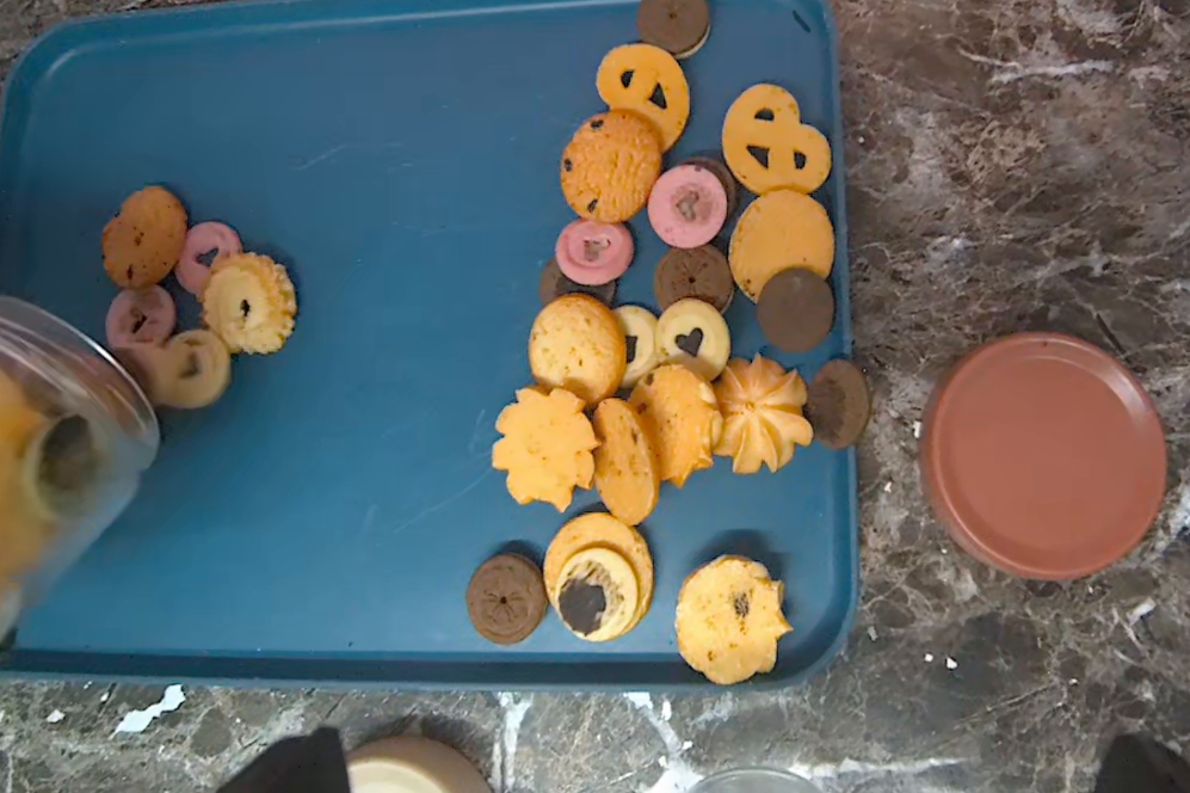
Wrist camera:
- Does a leftward nudge carry the blue tray seen at (364, 124) toward the centre or away from the centre of the image?
[A] away from the centre [B] toward the centre
- [A] away from the centre
- If the blue tray seen at (364, 124) slid sideways at a constant speed, which way, right or left, would get it out of the photo sooner?
[A] right [B] left
- [B] left
